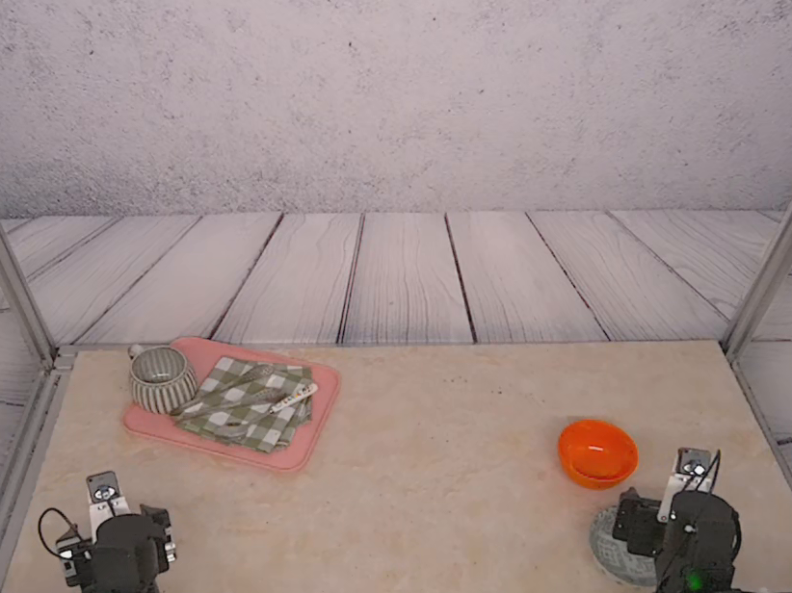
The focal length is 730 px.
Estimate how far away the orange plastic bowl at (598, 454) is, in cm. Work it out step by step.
Edge pixels: (598, 419), (598, 490)
Actual size ≈ 10.7 cm
Size in pixels = 490 − 419 = 71 px
Depth = focal length × actual size / size in pixels = 730 × 10.7 / 71 = 110.0 cm
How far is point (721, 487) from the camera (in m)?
1.062
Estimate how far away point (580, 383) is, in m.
1.195
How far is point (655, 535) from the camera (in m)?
0.851
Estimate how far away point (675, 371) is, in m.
1.219
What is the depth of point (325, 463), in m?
1.089
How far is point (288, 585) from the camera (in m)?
0.969
